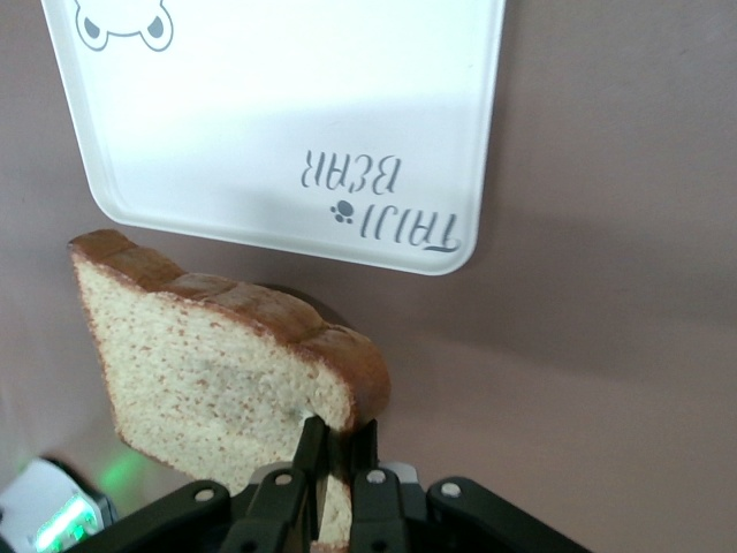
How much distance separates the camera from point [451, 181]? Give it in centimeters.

31.9 centimeters

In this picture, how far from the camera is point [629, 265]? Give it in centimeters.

30.2 centimeters

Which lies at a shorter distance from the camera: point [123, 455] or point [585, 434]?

Point [585, 434]

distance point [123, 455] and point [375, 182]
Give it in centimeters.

59.4 centimeters

